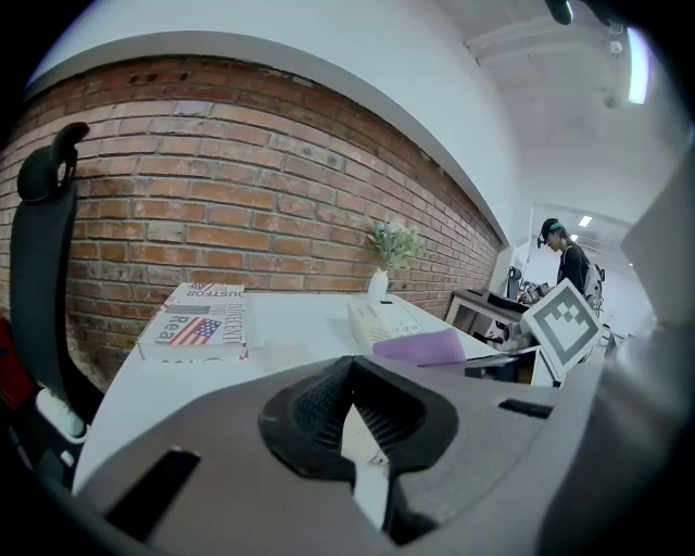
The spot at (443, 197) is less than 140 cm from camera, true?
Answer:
Yes
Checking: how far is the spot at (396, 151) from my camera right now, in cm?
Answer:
57.1 cm
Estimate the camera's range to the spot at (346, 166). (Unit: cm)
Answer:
49.5 cm
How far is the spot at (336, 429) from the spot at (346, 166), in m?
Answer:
0.626 m
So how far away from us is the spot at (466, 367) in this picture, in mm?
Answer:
120 mm
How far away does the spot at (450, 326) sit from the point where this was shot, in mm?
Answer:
502 mm
